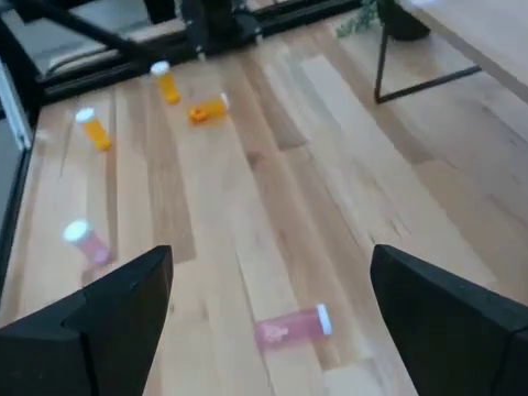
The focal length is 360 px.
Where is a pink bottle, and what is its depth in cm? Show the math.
Pixel: (293, 328)
Edge pixels: (255, 339), (329, 318)
Span in pixels = √((329 - 255)² + (339 - 318)²) = 77 px
Actual span ≈ 7.1 cm
Distance = focal length · actual span / span in pixels = 360 · 7.1 / 77 = 33.2 cm
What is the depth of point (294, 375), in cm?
29.9
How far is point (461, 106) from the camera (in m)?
0.454
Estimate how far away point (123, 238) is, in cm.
42.5
